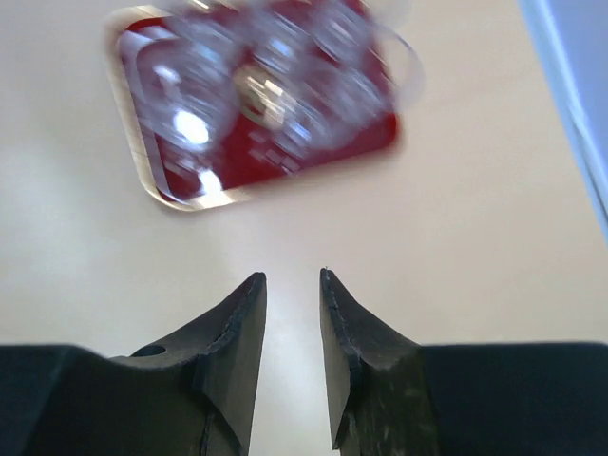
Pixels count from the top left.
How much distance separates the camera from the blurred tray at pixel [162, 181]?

12.3 in

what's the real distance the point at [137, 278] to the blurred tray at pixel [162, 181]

3.2 in

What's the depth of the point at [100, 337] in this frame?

11.7 in

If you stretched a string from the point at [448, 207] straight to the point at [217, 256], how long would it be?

9.2 in

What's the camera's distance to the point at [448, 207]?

15.1 in

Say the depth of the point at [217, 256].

12.7 in

